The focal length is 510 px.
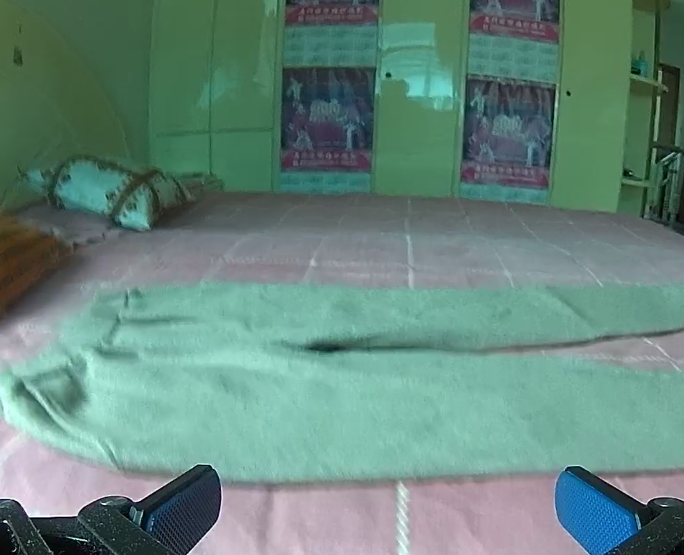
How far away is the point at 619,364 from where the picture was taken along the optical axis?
446 mm

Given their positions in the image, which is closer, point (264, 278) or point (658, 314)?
point (658, 314)

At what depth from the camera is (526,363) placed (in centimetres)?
44.8

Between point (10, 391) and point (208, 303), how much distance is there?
280mm

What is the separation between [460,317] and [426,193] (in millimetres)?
1555

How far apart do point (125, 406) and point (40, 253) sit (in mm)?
509

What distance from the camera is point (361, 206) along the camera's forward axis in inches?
52.84

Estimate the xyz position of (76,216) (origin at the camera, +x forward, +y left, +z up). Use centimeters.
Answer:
(105.1, 60.7, 15.5)

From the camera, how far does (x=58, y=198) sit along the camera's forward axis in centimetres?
106.1

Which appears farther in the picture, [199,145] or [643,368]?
[199,145]

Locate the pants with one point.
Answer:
(363,381)

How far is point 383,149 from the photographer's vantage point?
2035 mm

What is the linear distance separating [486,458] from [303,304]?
1.141ft

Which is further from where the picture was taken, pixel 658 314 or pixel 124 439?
pixel 658 314

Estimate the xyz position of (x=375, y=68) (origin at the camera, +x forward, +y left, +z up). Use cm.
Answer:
(194.1, -11.7, 85.2)

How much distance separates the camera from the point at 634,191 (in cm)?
219.0

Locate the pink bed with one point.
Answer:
[459,545]

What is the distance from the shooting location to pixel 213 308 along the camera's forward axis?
1.917 feet

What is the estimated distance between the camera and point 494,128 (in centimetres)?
196.3
